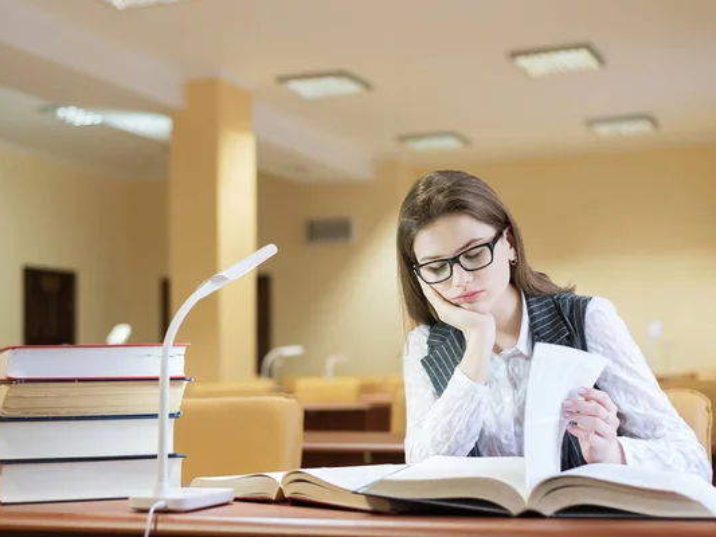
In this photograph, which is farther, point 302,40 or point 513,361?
point 302,40

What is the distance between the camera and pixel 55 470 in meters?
1.64

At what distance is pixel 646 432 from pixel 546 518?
0.62 m

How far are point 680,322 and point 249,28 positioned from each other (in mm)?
6479

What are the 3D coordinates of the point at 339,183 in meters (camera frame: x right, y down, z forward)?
(-0.22, -0.99, 12.52)

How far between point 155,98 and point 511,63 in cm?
276

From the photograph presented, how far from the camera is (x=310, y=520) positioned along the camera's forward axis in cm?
131

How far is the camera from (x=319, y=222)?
12724mm

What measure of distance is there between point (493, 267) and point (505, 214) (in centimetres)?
14

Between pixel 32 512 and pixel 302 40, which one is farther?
pixel 302 40

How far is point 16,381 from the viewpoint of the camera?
1665 mm

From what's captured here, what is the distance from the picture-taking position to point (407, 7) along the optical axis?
7056 mm

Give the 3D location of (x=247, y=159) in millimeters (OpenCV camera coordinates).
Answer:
(-902, -897, 8860)

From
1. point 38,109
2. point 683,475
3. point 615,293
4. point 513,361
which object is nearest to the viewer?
point 683,475

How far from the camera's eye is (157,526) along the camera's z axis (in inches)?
53.5

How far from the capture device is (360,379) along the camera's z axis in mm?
8899

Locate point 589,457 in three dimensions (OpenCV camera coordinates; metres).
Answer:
(0.36, 0.30, 1.70)

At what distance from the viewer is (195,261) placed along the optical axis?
28.0 feet

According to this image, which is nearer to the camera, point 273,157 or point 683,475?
point 683,475

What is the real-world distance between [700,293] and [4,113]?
7393 millimetres

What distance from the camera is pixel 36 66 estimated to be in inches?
282

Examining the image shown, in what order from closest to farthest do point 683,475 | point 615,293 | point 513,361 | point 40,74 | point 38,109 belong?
1. point 683,475
2. point 513,361
3. point 40,74
4. point 38,109
5. point 615,293

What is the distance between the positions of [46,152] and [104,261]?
6.07 feet
